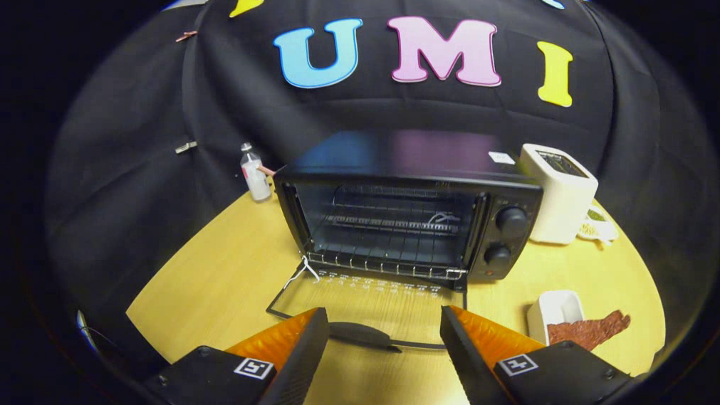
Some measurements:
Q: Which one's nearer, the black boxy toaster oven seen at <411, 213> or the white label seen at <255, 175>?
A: the black boxy toaster oven
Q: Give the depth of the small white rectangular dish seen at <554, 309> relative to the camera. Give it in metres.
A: roughly 0.196 m
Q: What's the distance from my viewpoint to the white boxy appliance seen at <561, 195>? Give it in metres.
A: roughly 0.279 m
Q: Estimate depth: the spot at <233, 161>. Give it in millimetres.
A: roughly 810 mm
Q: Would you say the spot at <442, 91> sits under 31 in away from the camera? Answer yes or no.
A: yes
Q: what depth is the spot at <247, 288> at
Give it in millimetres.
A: roughly 341 mm
